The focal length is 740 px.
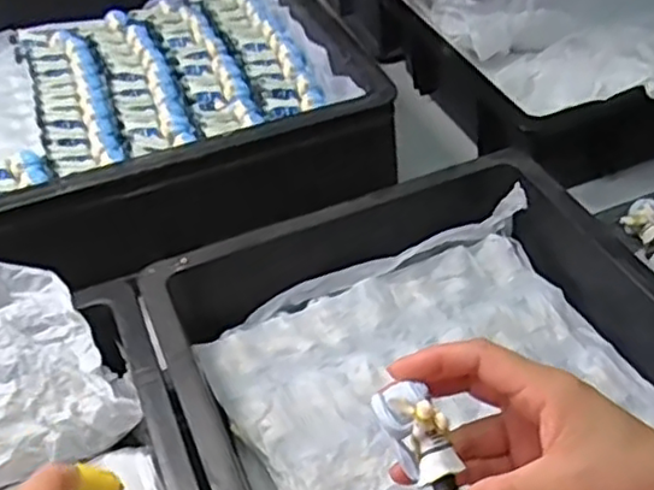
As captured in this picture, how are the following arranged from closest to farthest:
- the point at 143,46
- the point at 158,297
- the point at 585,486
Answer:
the point at 585,486
the point at 158,297
the point at 143,46

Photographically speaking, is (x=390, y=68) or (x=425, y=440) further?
(x=390, y=68)

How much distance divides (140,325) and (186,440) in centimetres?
10.6

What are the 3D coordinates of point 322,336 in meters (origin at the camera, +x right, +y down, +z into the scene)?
(-0.001, 0.070, 0.558)

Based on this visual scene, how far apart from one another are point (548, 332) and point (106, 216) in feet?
1.179

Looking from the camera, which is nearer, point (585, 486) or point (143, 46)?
point (585, 486)

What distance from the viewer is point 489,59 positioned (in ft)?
2.632

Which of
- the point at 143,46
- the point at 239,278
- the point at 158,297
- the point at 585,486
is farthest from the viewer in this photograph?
the point at 143,46

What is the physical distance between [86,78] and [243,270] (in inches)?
12.71

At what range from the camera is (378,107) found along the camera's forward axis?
0.639 metres

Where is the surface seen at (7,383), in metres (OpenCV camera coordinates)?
(-0.198, 0.090, 0.484)

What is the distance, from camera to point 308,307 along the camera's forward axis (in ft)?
1.885

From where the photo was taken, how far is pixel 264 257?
0.577 metres

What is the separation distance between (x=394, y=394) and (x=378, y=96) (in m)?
0.346

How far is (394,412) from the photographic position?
1.080ft

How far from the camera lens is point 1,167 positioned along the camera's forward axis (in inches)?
26.69

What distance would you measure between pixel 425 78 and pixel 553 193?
0.996ft

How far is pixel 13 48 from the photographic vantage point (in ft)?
2.798

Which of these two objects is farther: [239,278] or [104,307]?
[239,278]

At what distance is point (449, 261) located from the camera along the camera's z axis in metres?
0.593

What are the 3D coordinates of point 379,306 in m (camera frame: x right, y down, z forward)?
(0.043, 0.049, 0.567)

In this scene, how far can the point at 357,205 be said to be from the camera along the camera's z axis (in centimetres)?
57.7

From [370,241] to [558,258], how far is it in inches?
5.89
